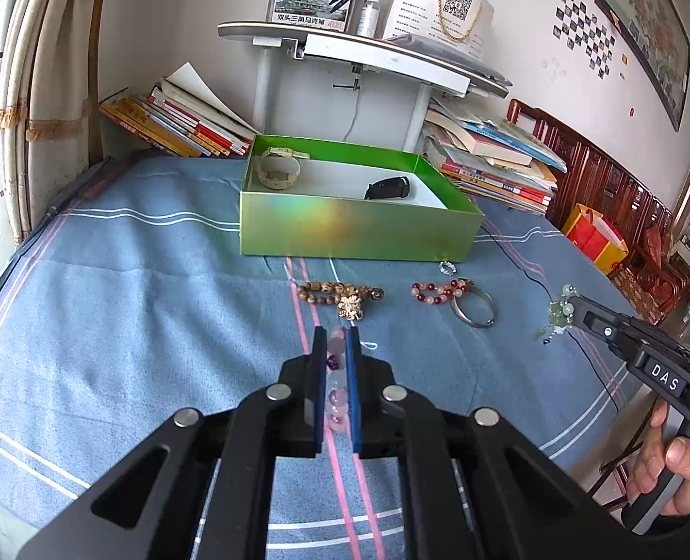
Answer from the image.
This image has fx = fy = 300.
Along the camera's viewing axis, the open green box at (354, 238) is 30.5cm out.
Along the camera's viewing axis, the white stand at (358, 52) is 29.3cm out.
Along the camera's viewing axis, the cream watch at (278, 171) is 41.1cm out.
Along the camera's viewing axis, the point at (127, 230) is 27.6cm out.
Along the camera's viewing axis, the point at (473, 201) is 52.7cm out.
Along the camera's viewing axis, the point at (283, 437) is 6.6cm out.
